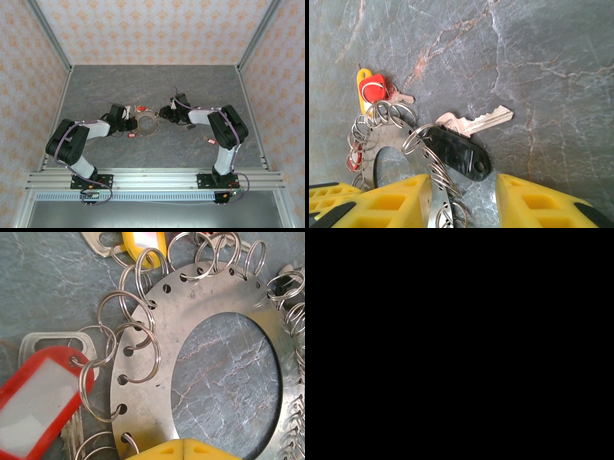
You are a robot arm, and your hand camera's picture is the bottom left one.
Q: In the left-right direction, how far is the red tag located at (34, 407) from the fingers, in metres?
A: left: 0.04 m
